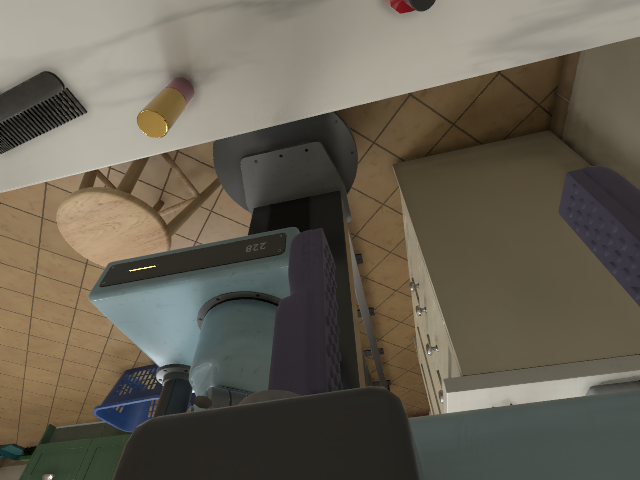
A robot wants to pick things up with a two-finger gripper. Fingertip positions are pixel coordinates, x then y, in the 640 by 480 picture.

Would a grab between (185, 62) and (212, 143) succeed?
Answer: No

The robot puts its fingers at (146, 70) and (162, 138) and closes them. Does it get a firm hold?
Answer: Yes

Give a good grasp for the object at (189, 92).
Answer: [[141, 85], [190, 127]]

